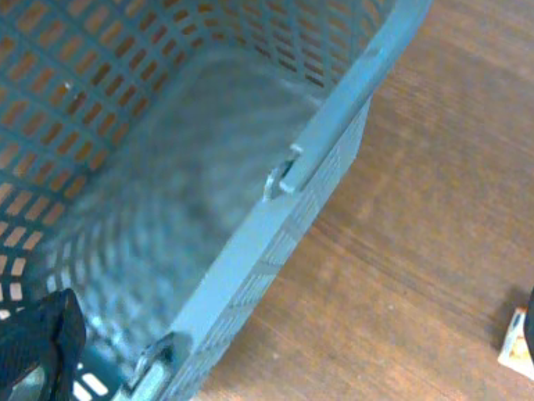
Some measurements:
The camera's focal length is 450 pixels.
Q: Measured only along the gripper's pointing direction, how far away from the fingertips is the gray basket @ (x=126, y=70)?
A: 15.1 inches from the fingertips.
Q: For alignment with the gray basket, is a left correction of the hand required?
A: yes
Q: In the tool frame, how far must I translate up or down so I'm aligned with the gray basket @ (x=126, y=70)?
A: You'd move 2.2 inches down.
